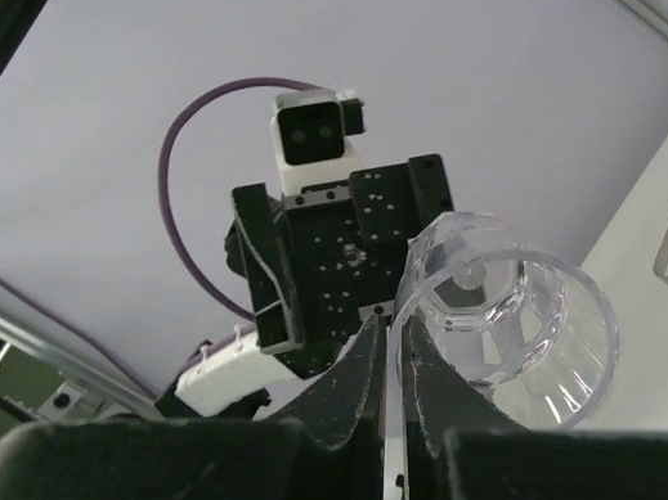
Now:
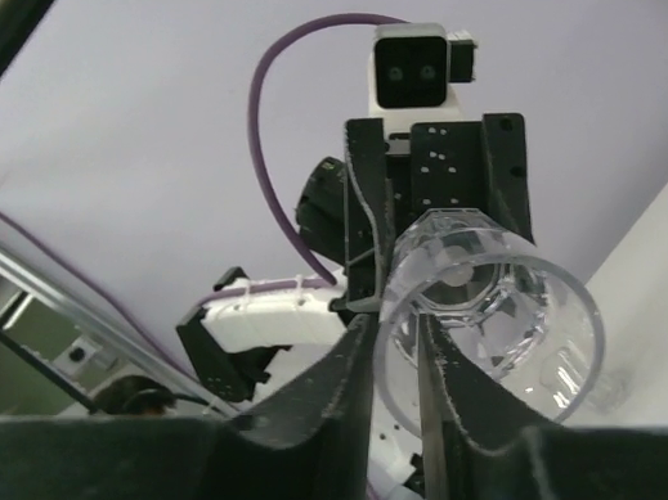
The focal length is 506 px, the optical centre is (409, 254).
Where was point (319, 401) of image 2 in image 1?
on the gripper
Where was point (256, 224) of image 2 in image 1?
hidden
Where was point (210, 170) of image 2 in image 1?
[185, 205]
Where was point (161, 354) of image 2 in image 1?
[147, 392]
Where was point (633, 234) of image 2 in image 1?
[606, 238]
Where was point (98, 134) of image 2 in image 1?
[69, 177]
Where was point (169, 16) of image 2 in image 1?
[133, 56]
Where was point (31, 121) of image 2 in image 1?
[0, 169]
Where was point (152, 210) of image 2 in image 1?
[129, 248]
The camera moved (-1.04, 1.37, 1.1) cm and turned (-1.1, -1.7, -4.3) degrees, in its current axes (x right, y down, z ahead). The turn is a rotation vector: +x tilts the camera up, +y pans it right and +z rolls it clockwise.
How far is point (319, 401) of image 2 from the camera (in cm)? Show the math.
In image 1: it moves with the camera, so can't triangulate
Estimated depth ≈ 8.4 cm
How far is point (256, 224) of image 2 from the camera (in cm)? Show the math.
In image 1: hidden, so can't triangulate
Estimated depth ≈ 83.4 cm
